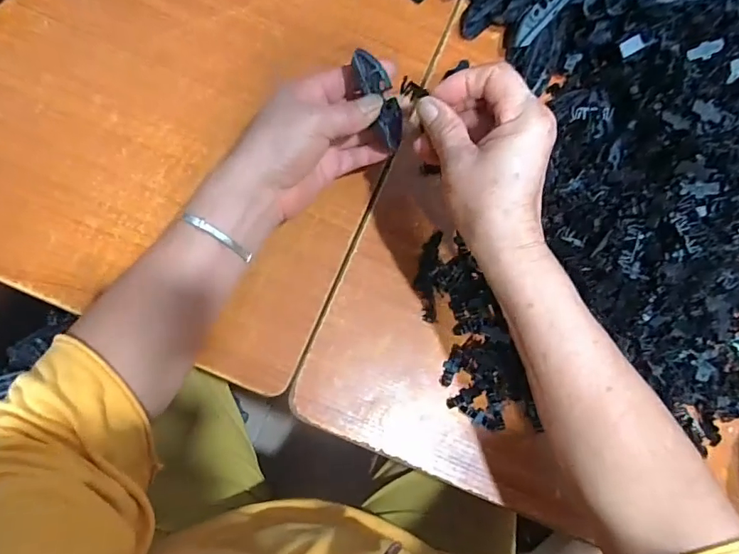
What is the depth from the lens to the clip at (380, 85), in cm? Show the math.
Edges: (353, 51), (400, 144)
Actual size across the line of sight ≈ 7.8 cm
Size in the image = √((400 - 353)² + (144 - 51)²) = 104 px
Focal length ≈ 480 px
Distance = focal length × actual size / size in the image = 480 × 7.8 / 104 = 36.0 cm
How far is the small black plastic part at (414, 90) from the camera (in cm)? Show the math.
Edges: (402, 81), (428, 95)
Actual size across the line of sight ≈ 2.1 cm
Size in the image = √((428 - 402)² + (95 - 81)²) = 30 px
Distance = focal length × actual size / size in the image = 480 × 2.1 / 30 = 33.6 cm
